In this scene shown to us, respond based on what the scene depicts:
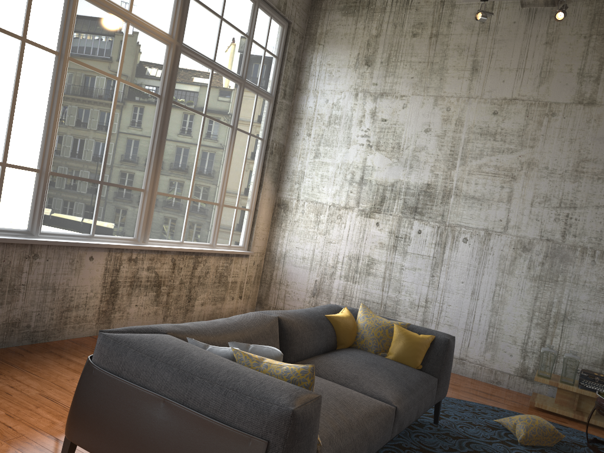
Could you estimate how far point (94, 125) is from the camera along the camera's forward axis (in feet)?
16.5

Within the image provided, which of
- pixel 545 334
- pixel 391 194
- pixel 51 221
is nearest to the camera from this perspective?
pixel 51 221

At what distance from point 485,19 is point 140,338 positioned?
201 inches

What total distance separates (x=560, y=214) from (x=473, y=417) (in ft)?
8.93

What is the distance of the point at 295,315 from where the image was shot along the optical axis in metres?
4.07

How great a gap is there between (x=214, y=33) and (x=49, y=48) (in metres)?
2.28

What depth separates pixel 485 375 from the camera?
6.50 m

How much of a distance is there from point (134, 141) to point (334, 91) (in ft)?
10.8

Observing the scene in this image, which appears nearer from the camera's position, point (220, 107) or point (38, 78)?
point (38, 78)

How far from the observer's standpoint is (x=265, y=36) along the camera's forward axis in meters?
7.17

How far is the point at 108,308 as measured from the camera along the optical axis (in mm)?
5517

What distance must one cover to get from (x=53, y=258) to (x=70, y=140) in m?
1.10

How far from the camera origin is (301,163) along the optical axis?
785cm

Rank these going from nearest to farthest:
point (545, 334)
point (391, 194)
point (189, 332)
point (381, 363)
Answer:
1. point (189, 332)
2. point (381, 363)
3. point (545, 334)
4. point (391, 194)

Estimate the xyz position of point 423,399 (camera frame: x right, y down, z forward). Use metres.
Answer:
(0.91, 1.17, 3.91)

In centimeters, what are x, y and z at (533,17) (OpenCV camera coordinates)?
(285, -278, 644)

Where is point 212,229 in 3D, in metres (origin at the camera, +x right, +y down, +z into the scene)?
(-1.19, -0.18, 6.94)

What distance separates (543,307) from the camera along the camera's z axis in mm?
6234

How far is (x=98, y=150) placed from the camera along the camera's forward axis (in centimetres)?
512

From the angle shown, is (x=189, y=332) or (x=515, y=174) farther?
(x=515, y=174)

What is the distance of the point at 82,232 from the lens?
514 centimetres

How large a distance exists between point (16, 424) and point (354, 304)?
15.8ft

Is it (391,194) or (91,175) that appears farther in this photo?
(391,194)
